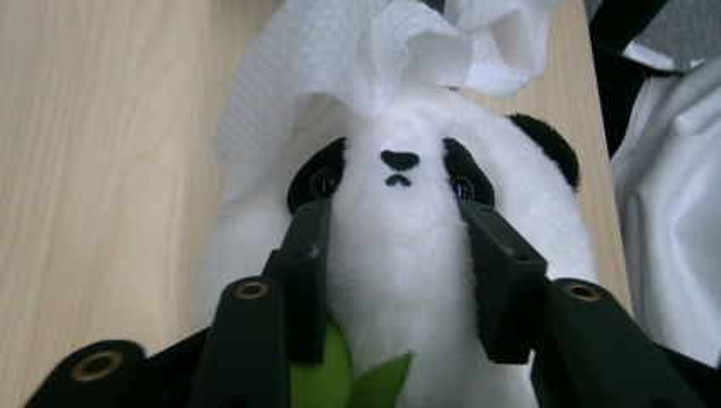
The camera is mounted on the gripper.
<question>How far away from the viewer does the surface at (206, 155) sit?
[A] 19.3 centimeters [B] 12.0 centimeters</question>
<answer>[A]</answer>
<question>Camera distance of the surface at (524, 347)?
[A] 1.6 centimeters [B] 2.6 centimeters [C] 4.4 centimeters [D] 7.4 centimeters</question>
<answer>[D]</answer>
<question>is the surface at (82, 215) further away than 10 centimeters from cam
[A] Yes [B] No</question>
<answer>[A]</answer>
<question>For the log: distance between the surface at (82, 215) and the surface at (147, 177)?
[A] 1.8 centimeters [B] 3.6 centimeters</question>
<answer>[B]</answer>
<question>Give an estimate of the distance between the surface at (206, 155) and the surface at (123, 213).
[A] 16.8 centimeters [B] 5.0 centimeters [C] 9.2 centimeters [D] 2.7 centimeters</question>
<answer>[B]</answer>
